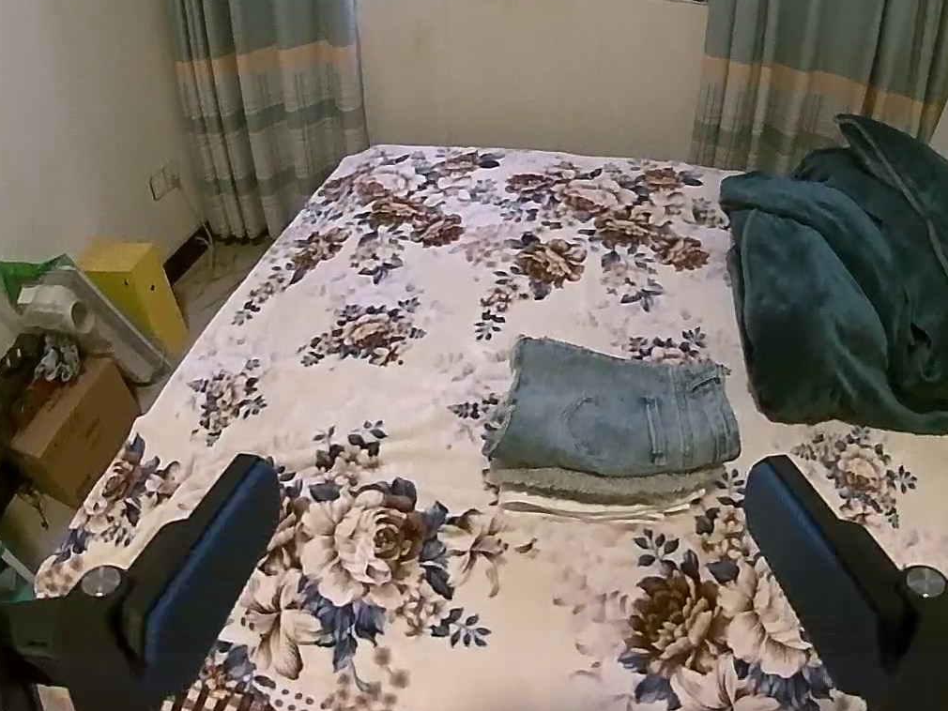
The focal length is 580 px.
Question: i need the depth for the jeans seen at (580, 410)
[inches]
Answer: approx. 29.1 in

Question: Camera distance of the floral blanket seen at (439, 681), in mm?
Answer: approx. 557 mm

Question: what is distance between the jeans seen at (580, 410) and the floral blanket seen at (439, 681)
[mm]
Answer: approx. 390 mm

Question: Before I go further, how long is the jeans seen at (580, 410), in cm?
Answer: approx. 30.2 cm

